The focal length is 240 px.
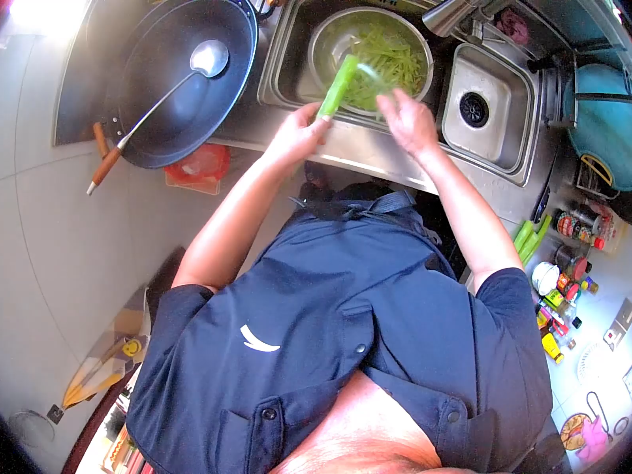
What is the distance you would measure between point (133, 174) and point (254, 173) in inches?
20.82

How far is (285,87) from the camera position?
27.08 inches

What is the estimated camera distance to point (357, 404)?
149 mm

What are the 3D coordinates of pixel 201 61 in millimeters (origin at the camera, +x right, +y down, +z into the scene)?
(-254, -382, 385)

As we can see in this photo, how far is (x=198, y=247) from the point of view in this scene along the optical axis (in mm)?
323

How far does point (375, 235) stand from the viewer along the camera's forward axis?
0.290m

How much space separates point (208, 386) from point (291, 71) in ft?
2.595

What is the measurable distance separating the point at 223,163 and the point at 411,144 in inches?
20.59

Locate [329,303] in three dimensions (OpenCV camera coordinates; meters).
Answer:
(0.013, 0.065, 0.230)

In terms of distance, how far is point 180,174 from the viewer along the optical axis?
685 millimetres

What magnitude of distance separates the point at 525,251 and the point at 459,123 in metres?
0.433

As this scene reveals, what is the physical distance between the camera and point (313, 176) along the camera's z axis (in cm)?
125.1

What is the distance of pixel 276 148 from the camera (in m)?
0.334

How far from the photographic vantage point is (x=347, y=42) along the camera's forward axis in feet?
1.814

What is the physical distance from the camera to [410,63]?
0.534 m

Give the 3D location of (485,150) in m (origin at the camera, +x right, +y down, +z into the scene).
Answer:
(0.514, -0.253, 0.567)
